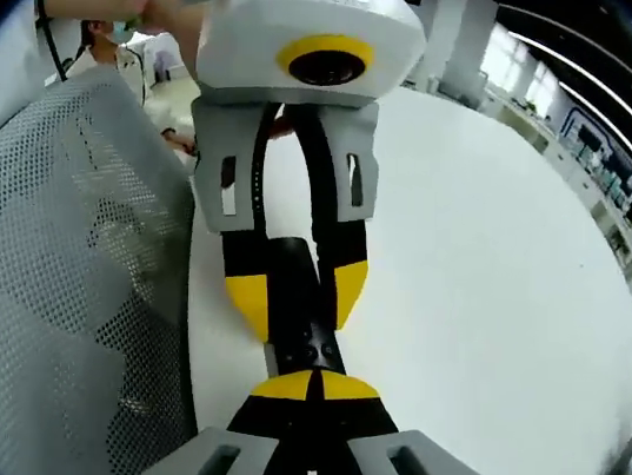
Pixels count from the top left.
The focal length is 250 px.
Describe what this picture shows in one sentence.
Two grippers with yellow-and-black fingertips face each other and hold a dark, elongated object over a white table, with a grey mesh surface on the left and a bright room behind.
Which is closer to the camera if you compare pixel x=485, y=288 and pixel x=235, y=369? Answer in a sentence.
Comparing pixel x=485, y=288 with pixel x=235, y=369, the nearer to the camera is pixel x=235, y=369.
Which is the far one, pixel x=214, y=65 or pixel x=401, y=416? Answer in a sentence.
Of pixel x=214, y=65 and pixel x=401, y=416, the one farther from the camera is pixel x=401, y=416.
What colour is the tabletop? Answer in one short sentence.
The tabletop is white.
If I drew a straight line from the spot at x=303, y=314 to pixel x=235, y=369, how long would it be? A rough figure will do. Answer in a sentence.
The vector from the spot at x=303, y=314 to pixel x=235, y=369 has a length of 0.06 meters.
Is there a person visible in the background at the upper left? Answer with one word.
Yes
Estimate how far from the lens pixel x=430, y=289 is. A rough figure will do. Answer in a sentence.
Relative to the camera, pixel x=430, y=289 sits at a depth of 0.20 meters.
